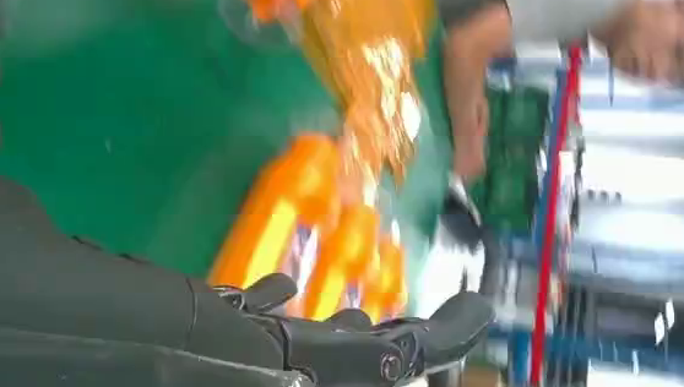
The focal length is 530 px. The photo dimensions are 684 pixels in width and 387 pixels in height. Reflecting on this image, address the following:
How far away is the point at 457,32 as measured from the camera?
2.854 feet

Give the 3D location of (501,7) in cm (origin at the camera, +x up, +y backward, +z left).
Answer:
(30.8, -85.7, -26.5)

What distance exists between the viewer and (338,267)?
0.491m

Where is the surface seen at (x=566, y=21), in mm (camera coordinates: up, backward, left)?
(289, -862, -377)

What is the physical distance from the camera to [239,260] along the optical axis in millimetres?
369

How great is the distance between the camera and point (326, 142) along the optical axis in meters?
0.462

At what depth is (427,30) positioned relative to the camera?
31.66 inches

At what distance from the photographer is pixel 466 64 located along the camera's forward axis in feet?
2.896

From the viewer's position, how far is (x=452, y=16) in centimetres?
91.6

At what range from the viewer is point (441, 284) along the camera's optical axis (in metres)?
1.084

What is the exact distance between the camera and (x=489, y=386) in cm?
116.4
